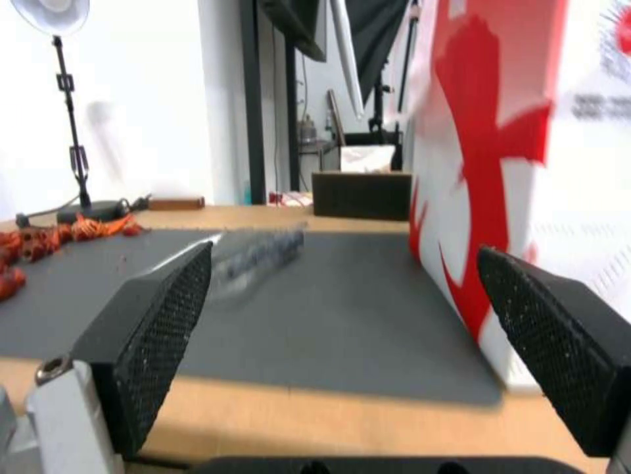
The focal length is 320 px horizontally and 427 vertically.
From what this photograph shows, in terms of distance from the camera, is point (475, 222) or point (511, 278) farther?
point (475, 222)

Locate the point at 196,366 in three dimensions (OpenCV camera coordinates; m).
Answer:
(-0.109, 0.085, 0.289)

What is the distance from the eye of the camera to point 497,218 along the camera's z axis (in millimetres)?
247

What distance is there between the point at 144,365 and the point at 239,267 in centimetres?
40.4

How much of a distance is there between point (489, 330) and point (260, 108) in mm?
885

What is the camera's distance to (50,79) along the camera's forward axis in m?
0.915

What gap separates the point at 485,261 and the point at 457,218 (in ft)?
0.682

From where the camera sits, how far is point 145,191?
3.115 feet

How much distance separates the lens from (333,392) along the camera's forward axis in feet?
0.832

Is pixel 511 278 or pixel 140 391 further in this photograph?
pixel 511 278

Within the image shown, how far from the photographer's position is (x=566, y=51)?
195 millimetres

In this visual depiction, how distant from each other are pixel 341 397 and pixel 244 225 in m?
0.506

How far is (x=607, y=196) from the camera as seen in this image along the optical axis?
21.4 centimetres

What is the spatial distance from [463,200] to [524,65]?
4.02 inches

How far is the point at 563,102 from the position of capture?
7.91 inches

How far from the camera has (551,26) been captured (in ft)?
0.635

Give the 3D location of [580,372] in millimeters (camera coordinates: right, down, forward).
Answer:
(61, 23, 74)

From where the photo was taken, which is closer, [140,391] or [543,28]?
[140,391]

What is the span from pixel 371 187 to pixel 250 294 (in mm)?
382

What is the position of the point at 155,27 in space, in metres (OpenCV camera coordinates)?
(-0.432, -0.428, 0.842)

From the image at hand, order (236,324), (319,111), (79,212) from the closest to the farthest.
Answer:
(236,324), (79,212), (319,111)

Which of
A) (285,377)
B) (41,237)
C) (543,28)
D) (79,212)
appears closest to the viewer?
(543,28)

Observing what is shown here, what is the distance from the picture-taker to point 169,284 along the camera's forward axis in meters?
0.090
